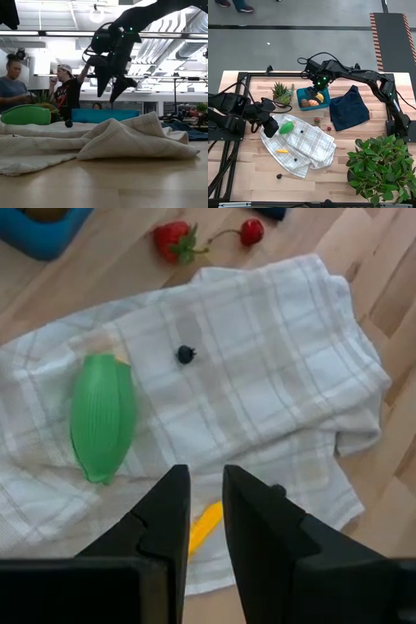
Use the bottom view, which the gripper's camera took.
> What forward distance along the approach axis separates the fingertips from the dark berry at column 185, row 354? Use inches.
8.2
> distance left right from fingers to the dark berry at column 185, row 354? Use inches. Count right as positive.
-0.2
